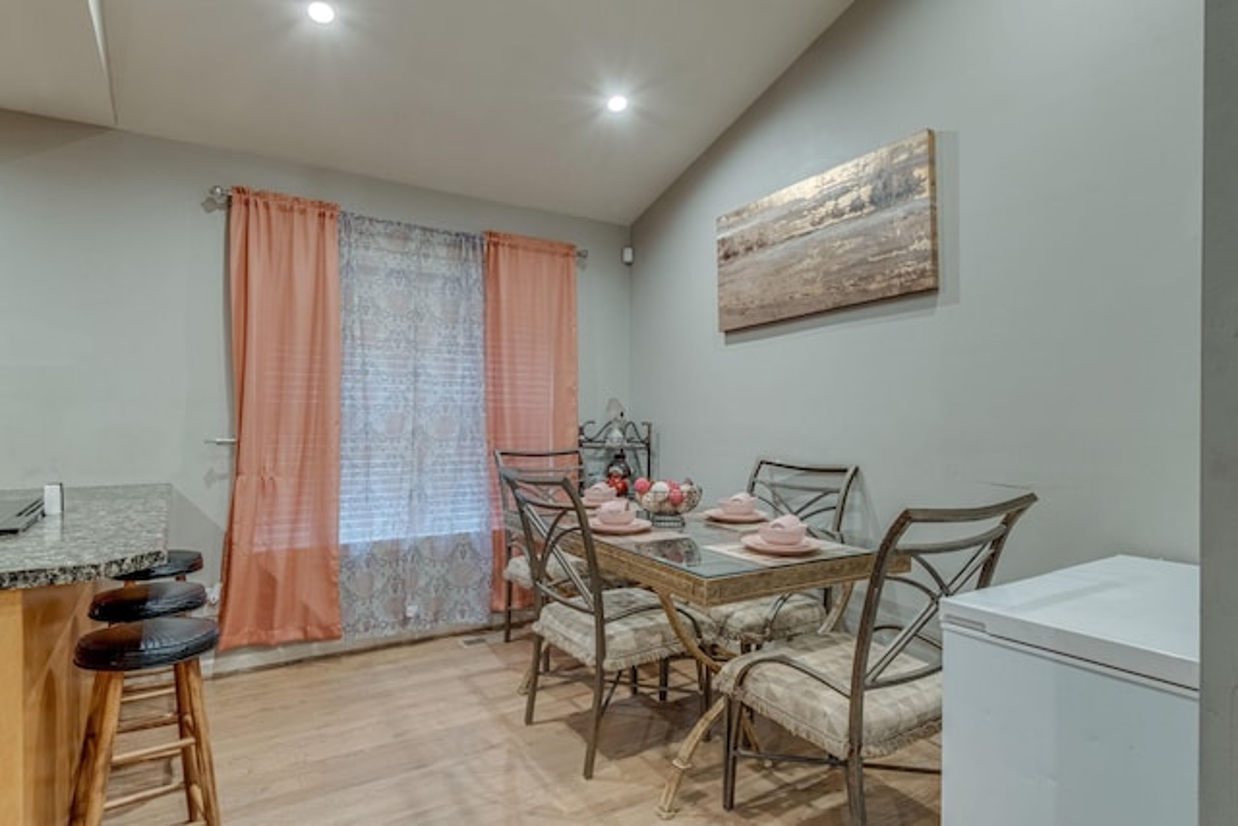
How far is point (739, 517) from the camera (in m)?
2.549
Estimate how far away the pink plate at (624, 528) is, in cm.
231.8
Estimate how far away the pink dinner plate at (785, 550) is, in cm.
199.1
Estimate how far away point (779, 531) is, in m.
1.990
